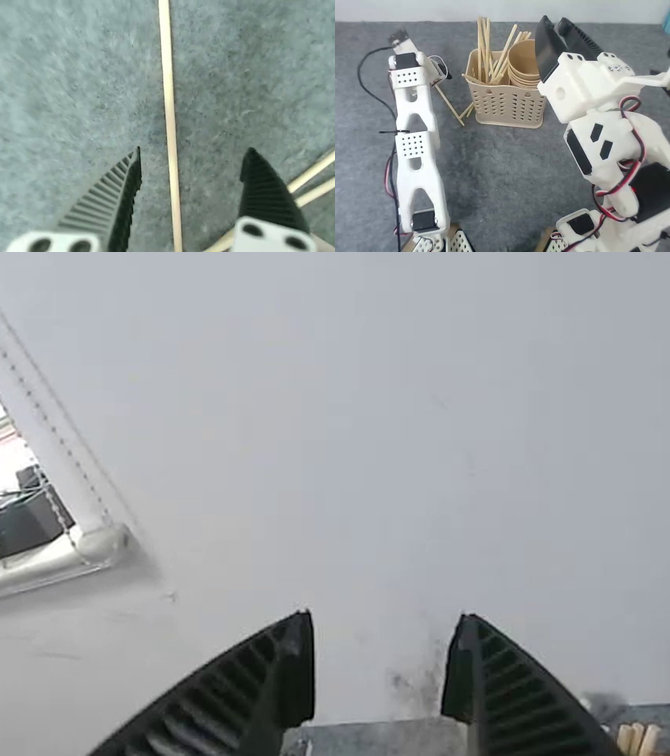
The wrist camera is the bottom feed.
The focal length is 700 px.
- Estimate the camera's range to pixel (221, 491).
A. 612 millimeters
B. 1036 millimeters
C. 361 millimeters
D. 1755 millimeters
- A. 612 millimeters
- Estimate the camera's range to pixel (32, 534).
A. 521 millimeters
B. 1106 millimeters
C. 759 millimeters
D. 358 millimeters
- C. 759 millimeters
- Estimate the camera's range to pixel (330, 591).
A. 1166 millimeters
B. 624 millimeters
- B. 624 millimeters
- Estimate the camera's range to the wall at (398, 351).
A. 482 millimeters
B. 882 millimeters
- A. 482 millimeters
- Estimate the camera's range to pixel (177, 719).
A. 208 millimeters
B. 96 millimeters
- B. 96 millimeters
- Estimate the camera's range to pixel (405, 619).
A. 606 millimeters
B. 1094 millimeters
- A. 606 millimeters
